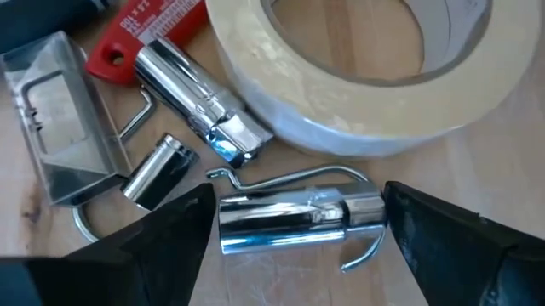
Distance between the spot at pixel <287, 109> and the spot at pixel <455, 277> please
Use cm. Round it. About 6 cm.
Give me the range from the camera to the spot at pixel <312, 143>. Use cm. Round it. About 10 cm.
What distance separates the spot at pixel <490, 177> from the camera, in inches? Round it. About 5 in.
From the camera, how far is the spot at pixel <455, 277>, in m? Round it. About 0.07 m.
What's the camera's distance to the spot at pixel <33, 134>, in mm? About 98 mm.
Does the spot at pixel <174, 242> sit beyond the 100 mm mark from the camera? No.
